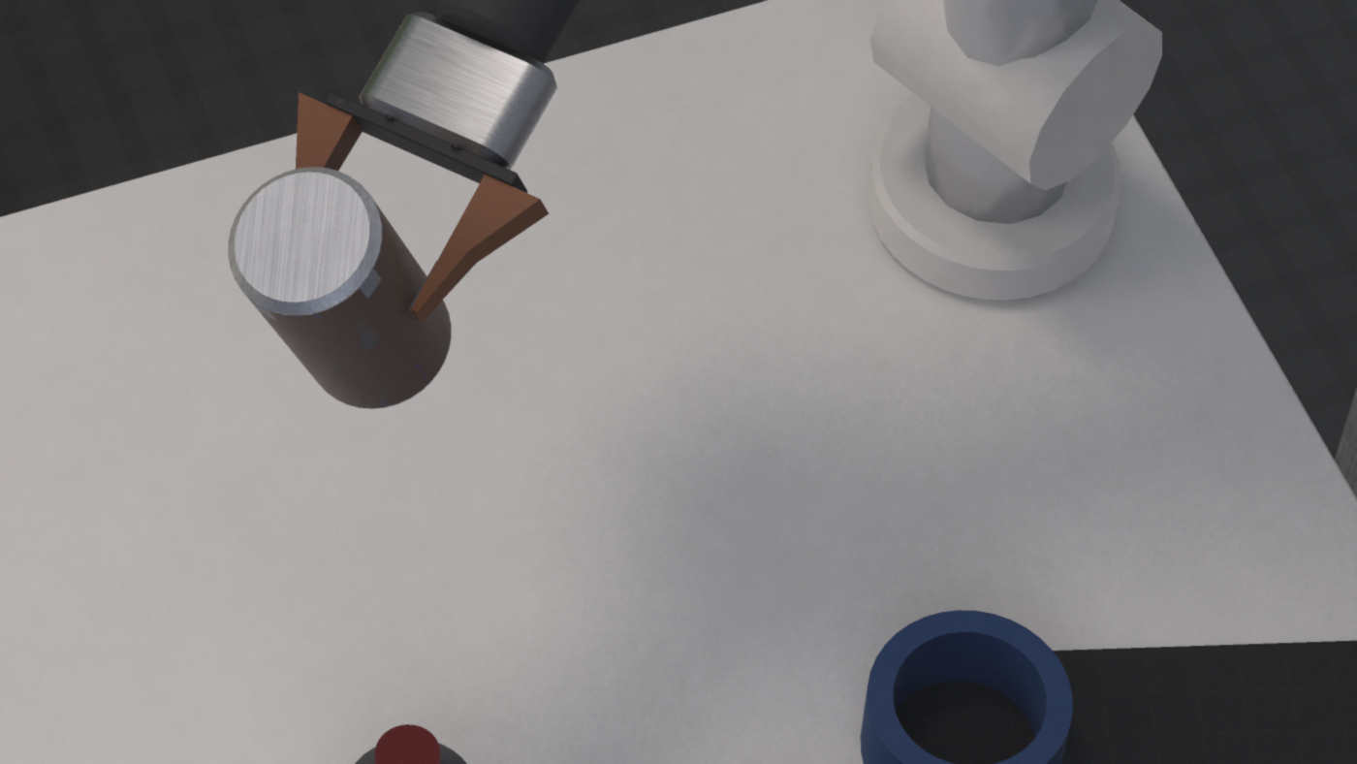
Taking depth into account, the spot at pixel [563, 236] and the can located at [337, 287] are 1.8 feet apart.
The spot at pixel [144, 304] appears at a camera distance of 6.8 feet.
The distance of the spot at pixel [1191, 556] from the spot at pixel [144, 304] is about 1.9 feet.
The distance from the camera to the spot at pixel [1191, 556] comes out to 6.5 feet.
The range from the camera to the can located at [337, 287] is 5.1 feet.
